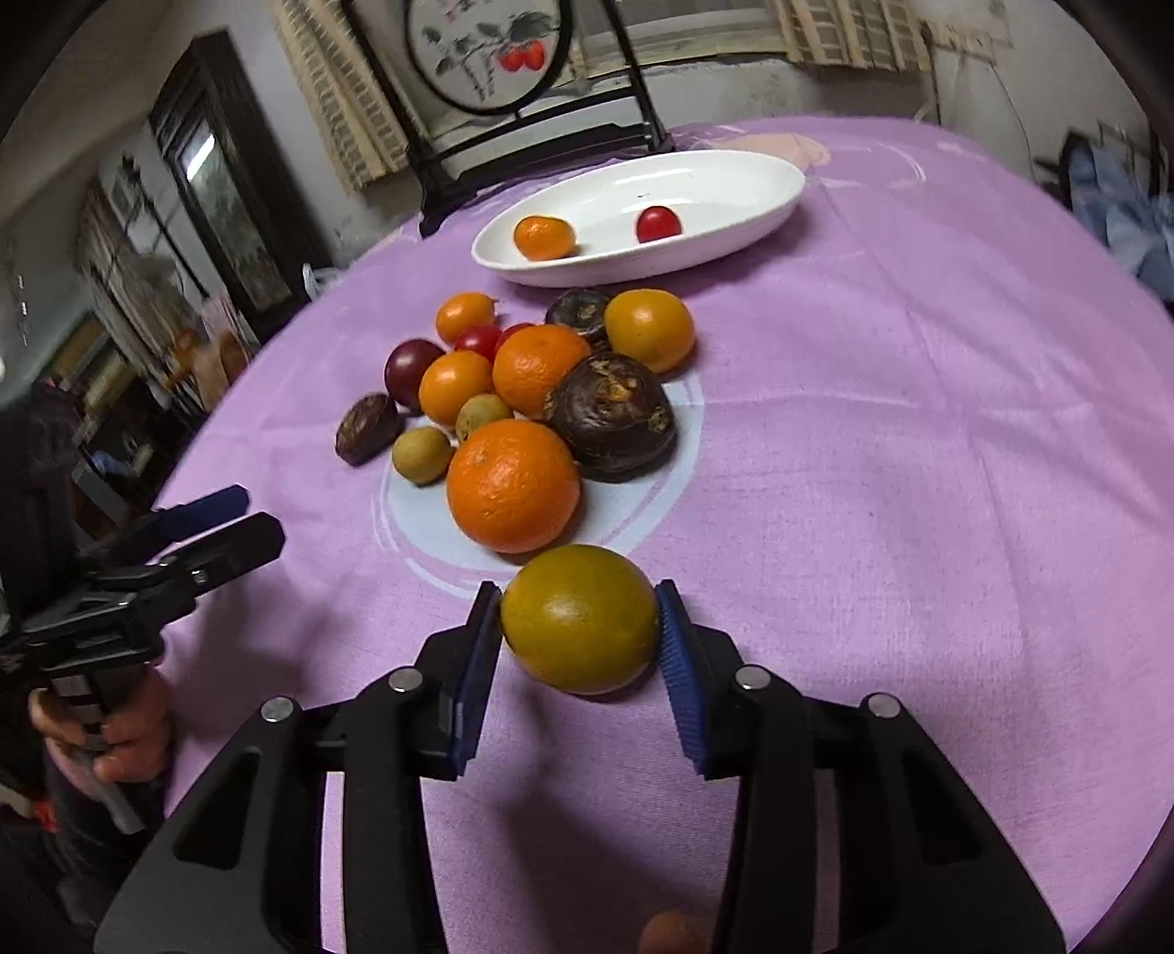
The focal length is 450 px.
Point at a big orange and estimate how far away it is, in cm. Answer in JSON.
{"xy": [511, 488], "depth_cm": 13.6}
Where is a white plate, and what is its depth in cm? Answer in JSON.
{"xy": [727, 197], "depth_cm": 30.5}
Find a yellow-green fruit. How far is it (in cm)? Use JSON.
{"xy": [580, 607], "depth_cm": 9.8}
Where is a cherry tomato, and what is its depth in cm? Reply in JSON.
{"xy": [658, 220], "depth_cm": 23.7}
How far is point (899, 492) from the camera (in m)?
0.118
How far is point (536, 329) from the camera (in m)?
0.190
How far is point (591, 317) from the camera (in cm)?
21.3
